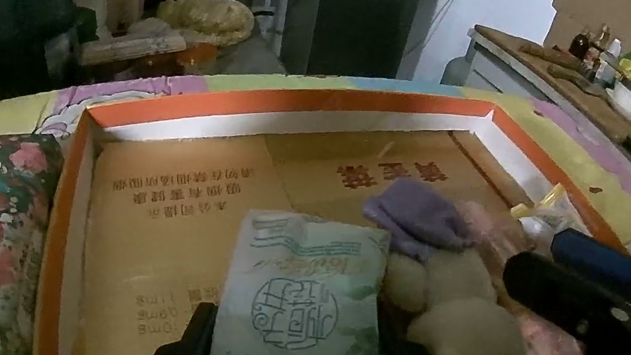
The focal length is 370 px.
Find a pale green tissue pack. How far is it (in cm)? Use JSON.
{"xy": [298, 325], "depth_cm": 9.9}
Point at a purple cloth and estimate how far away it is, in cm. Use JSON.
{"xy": [419, 217], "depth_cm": 13.7}
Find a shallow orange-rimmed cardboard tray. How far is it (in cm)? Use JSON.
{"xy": [496, 112], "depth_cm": 26.2}
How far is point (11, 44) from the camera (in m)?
0.573
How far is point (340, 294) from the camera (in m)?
0.106
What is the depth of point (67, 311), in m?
0.117
